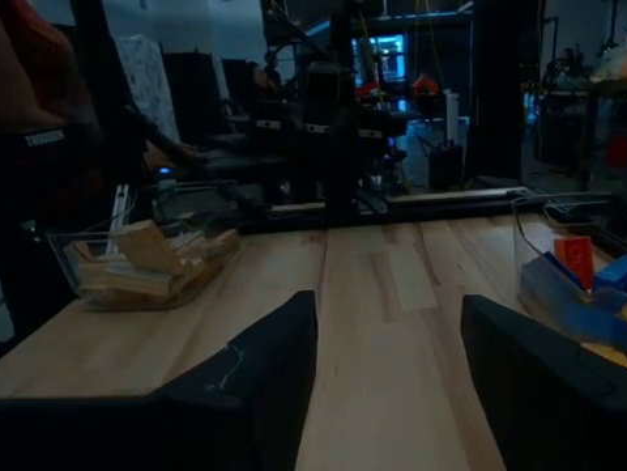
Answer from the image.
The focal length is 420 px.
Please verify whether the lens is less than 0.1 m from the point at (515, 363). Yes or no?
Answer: Yes.
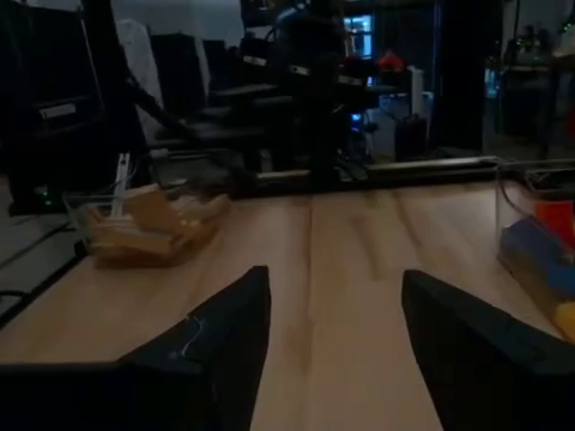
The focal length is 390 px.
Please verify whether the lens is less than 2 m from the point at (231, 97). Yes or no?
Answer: Yes.
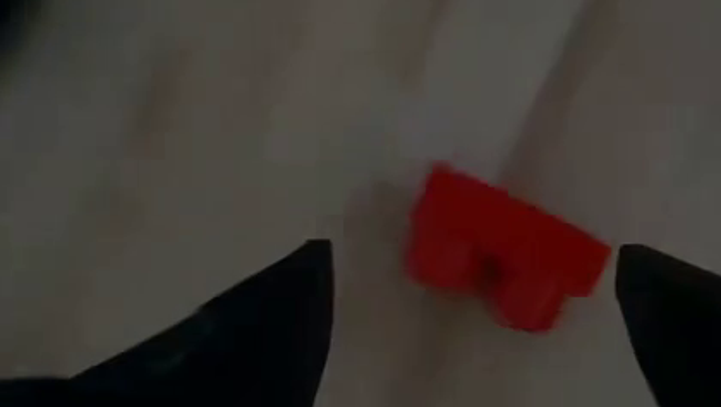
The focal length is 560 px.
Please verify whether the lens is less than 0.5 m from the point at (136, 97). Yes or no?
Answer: Yes.
